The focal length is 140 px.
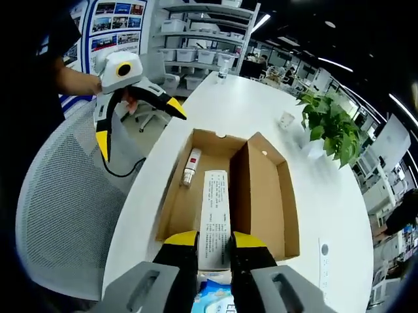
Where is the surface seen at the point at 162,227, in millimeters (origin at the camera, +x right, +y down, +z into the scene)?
(-91, 104, 213)

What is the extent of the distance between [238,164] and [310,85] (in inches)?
250.69

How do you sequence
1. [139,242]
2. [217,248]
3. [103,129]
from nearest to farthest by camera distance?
[217,248]
[103,129]
[139,242]

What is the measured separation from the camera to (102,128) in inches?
5.86

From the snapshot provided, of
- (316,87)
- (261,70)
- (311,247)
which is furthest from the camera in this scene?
(316,87)

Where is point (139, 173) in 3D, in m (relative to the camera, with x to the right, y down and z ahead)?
(-0.206, 0.015, 0.341)

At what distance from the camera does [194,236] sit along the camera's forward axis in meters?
0.094

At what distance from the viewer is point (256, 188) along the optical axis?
28.6 centimetres

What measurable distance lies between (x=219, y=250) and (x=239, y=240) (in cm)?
2.1

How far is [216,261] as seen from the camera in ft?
0.298

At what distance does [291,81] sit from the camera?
4084mm

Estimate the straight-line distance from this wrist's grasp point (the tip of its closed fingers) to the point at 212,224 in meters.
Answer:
0.018

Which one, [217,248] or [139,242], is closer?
[217,248]

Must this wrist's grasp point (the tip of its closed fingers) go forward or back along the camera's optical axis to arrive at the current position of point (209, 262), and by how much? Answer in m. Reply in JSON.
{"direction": "back", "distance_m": 0.038}

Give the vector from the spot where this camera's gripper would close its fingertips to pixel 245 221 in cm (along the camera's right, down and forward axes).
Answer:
(4.6, 4.8, 11.6)

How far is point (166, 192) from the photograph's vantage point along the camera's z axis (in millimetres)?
325

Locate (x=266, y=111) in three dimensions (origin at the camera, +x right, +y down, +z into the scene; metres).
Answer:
(0.311, -0.342, 0.751)

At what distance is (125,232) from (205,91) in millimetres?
838

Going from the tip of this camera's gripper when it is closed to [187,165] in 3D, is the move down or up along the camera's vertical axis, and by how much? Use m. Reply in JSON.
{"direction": "up", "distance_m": 0.060}

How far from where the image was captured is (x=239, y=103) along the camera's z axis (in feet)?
2.434

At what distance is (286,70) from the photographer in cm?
412.4

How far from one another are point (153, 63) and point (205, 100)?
1284mm

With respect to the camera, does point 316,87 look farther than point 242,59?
Yes

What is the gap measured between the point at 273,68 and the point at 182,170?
575.2 cm

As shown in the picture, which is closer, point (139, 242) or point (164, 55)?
point (139, 242)

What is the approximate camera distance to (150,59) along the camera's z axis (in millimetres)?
1145

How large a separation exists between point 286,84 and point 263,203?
570.7 centimetres
